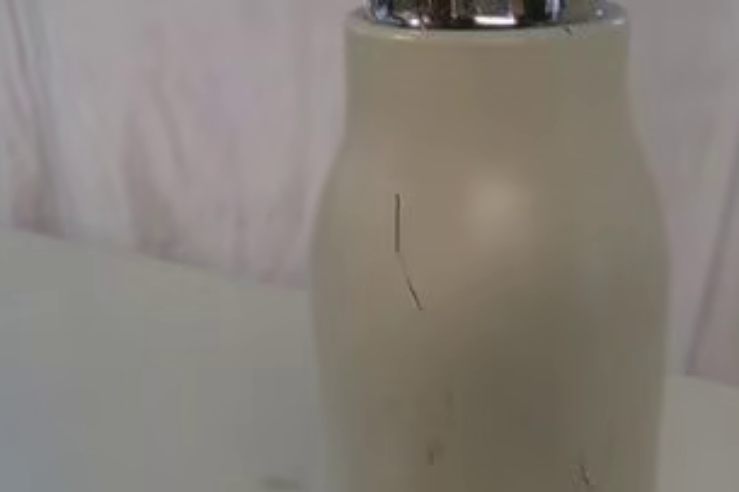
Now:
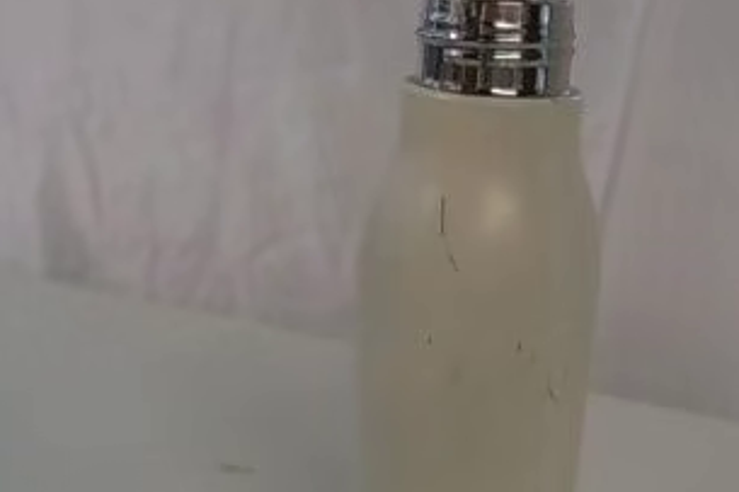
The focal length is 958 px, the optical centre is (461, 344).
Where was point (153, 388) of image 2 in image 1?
[217, 380]
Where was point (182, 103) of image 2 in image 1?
[259, 54]
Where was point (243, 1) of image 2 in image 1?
out of view
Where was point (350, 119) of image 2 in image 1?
hidden
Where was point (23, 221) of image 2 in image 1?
[111, 190]
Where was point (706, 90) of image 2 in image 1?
out of view
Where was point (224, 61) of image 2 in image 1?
[299, 5]
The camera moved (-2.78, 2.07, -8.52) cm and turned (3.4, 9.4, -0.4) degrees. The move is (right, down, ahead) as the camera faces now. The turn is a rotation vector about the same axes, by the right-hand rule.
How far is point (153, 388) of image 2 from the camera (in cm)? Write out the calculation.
In image 1: (217, 380)
Lens distortion: small
With the camera's turn undone = (217, 380) rotated by (-3.4, -9.4, 0.4) degrees = (39, 439)
Parallax in x = 39 - 153 = -114 px
Pixels from centre = 39 - 461 = -422 px
Depth = (focal length * move right - pixels from centre * move ahead) / parallax = (958 * (-2.78) - (-422) * (-8.52)) / (-114) = (-2663.24 - 3595.44) / (-114) = -6258.68 / (-114) = 54.9 cm
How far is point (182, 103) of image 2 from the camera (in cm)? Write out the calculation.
In image 1: (259, 54)
Lens distortion: small
With the camera's turn undone = (259, 54) rotated by (-3.4, -9.4, 0.4) degrees = (94, 100)
Parallax in x = 94 - 182 = -88 px
Pixels from centre = 94 - 461 = -367 px
Depth = (focal length * move right - pixels from centre * move ahead) / parallax = (958 * (-2.78) - (-367) * (-8.52)) / (-88) = (-2663.24 - 3126.84) / (-88) = -5790.08 / (-88) = 65.8 cm
